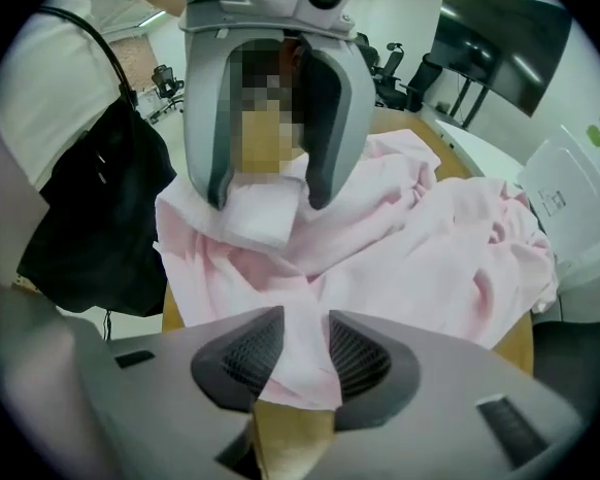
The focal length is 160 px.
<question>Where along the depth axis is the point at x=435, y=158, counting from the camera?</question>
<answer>228 mm</answer>
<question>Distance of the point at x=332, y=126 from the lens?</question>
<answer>68 mm</answer>
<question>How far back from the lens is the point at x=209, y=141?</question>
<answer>52 mm</answer>
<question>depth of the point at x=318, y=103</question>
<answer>69 mm</answer>
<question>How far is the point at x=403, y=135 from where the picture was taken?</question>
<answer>242 mm</answer>
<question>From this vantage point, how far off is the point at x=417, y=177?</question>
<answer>180 mm</answer>
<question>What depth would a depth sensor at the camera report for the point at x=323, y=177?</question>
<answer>78 mm</answer>
